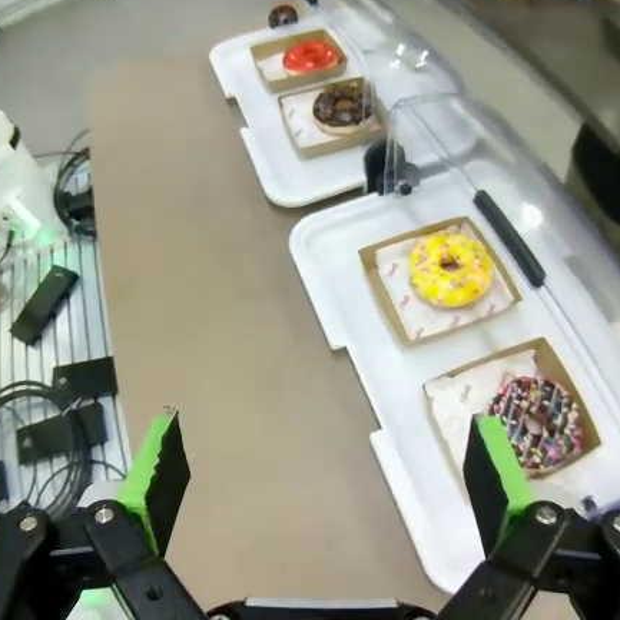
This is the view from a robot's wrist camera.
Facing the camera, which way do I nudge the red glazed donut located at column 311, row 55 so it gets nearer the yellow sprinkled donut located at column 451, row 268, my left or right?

Left

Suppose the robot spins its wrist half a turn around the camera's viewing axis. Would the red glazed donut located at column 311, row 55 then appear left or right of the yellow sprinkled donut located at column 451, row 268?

Right

